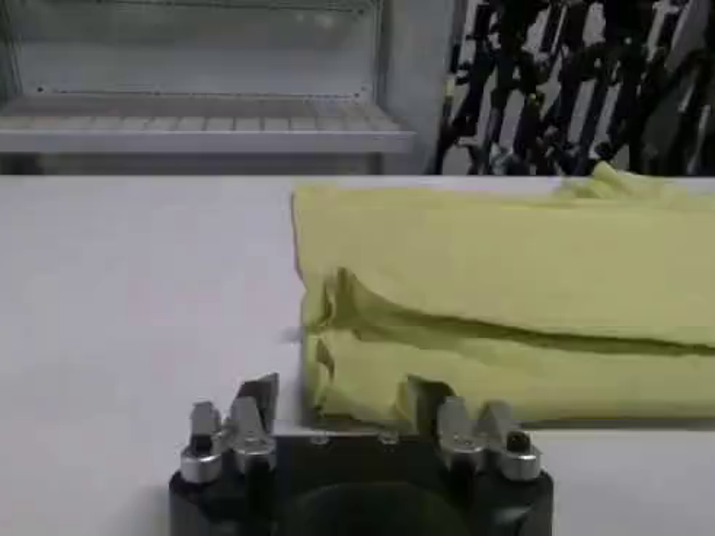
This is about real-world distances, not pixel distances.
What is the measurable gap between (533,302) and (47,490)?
28.6cm

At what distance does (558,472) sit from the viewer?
0.674ft

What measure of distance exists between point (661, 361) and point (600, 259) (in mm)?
128

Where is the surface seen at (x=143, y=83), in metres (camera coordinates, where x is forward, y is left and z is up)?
(1.154, 0.533, 0.459)

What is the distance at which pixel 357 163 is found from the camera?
1307 millimetres

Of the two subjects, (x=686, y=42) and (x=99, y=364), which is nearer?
(x=99, y=364)

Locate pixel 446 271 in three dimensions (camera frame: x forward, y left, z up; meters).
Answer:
(0.353, -0.063, -0.003)

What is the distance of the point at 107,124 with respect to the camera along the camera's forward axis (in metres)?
0.910

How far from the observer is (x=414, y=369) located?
0.825 ft

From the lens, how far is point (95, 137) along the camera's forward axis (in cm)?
85.8

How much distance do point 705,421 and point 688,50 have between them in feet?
4.595

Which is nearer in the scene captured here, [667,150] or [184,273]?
[184,273]

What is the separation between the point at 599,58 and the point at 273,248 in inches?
44.45

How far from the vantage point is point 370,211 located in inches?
17.18

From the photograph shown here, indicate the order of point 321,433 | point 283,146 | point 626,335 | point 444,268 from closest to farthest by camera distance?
point 321,433
point 626,335
point 444,268
point 283,146

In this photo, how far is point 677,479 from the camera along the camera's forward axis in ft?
0.685

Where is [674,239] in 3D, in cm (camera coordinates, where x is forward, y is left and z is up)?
(43.0, -26.8, 2.4)

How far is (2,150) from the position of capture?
0.831 m

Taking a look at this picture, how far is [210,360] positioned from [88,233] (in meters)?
0.195

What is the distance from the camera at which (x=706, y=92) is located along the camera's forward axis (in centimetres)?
122.5

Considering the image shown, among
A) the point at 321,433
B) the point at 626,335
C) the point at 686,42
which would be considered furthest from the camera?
the point at 686,42

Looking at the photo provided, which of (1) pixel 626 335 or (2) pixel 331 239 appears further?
(2) pixel 331 239

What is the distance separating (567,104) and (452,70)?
456 millimetres
